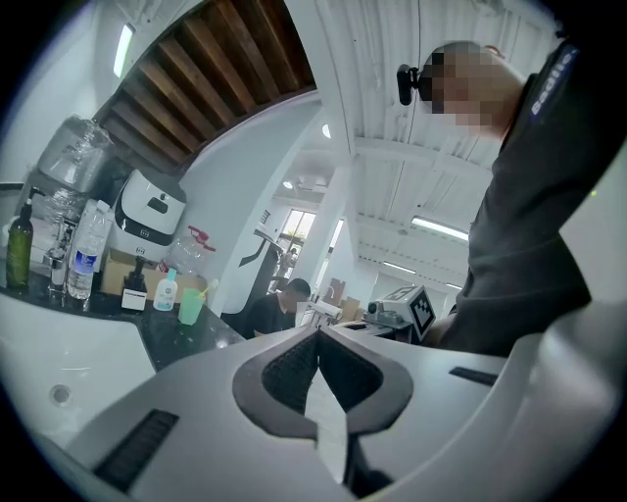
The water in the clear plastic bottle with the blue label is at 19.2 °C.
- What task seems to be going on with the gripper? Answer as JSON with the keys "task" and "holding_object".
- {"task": "unclear; the gripper is near a sink and a counter with bottles", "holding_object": false}
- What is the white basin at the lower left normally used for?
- It is normally used for washing hands or other things with water.
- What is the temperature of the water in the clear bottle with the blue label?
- 19.2 °C
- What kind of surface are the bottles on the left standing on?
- A dark, shiny countertop
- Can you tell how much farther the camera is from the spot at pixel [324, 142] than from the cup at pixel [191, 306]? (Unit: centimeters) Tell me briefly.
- The spot at pixel [324, 142] is 168 cm farther back.
